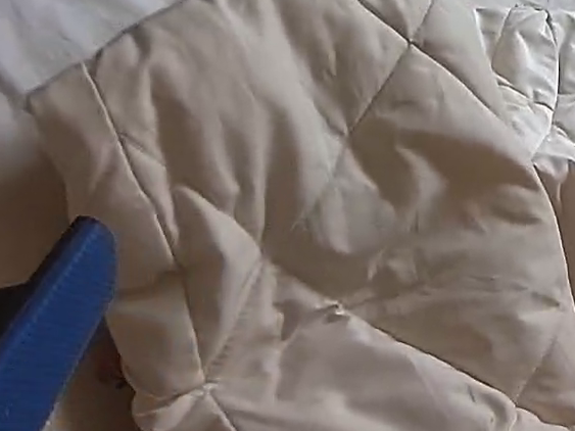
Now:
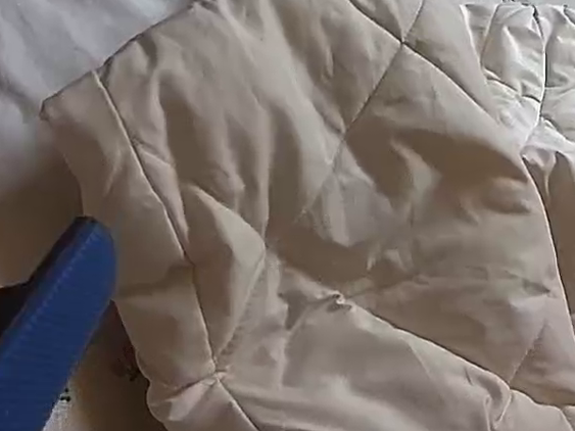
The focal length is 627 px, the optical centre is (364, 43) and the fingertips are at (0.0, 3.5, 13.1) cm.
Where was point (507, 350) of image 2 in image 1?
[513, 366]
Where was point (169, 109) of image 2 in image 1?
[160, 106]
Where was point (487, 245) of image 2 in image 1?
[495, 255]
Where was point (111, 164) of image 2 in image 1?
[97, 162]
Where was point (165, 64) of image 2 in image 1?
[158, 58]
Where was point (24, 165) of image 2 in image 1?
[8, 161]
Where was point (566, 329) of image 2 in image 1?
out of view
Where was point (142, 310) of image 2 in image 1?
[128, 317]
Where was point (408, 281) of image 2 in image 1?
[410, 292]
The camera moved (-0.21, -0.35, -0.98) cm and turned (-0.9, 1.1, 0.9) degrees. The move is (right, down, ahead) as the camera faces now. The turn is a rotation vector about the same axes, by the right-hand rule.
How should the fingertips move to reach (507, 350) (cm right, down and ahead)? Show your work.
Same point in image 1: (513, 366)
Lens distortion: too large to triangulate
Depth ≈ 18.8 cm
Right of the camera ≈ 4.8 cm
Down from the camera ≈ 10.3 cm
Offset = (right, down, depth) − fingertips = (4.8, 10.3, 18.8) − (0.0, 3.5, 13.1) = (4.8, 6.8, 5.7) cm
Would closing now pinch that exact spot? no
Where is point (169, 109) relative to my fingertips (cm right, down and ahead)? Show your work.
Same point in image 1: (160, 106)
Lens distortion: small
Corrected for the turn = (160, 106) rotated by (0.9, -1.1, -0.9) degrees = (148, 100)
Disparity in x = 148 − 169 = -21 px
Pixels from centre = 148 − 364 = -216 px
Depth = (focal length × move right − pixels from centre × move ahead) ÷ disparity = (627 × (-0.21) − (-216) × (-0.98)) ÷ (-21) = (-131.67 − 211.68) ÷ (-21) = -343.35 ÷ (-21) = 16.4 cm
Right of the camera ≈ -5.3 cm
Down from the camera ≈ 1.8 cm
Offset = (right, down, depth) − fingertips = (-5.3, 1.8, 16.4) − (0.0, 3.5, 13.1) = (-5.3, -1.7, 3.3) cm
Would closing now pinch that exact spot? no
